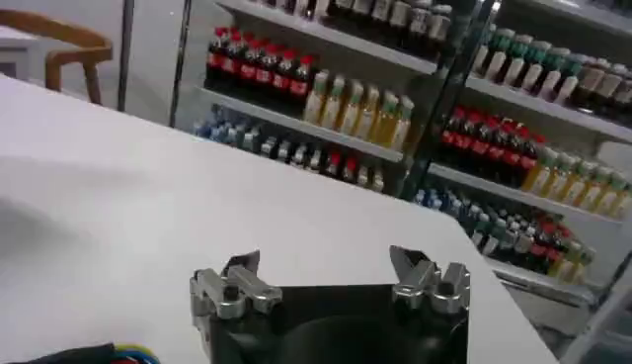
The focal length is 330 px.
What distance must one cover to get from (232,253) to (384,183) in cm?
119.6

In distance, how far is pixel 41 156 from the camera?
0.400 meters

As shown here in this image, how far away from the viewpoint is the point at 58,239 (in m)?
0.288

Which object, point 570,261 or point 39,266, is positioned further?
point 570,261

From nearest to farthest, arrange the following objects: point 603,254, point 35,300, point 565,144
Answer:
point 35,300 < point 565,144 < point 603,254

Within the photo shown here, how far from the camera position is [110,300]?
25.0 centimetres

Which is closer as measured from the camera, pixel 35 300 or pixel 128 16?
pixel 35 300

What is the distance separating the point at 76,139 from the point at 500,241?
1535mm

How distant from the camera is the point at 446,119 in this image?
3.891ft

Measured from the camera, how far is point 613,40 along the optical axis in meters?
1.322

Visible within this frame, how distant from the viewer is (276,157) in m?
1.435

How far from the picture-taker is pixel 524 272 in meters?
1.440

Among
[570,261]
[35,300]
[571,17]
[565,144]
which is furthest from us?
[565,144]

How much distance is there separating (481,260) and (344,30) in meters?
1.030

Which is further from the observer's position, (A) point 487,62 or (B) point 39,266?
(A) point 487,62

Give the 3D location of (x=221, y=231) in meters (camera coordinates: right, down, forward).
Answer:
(-0.112, 0.050, 0.374)

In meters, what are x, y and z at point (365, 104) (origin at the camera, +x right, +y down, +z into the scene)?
(0.182, -0.332, 1.298)

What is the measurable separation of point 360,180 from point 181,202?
1.043 m

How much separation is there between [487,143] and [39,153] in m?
1.385

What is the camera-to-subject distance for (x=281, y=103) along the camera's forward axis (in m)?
1.345

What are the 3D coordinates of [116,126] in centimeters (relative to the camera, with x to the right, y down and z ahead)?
(-34.7, -10.6, 55.2)

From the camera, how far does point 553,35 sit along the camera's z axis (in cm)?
135.4

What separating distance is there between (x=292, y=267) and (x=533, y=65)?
4.337 feet
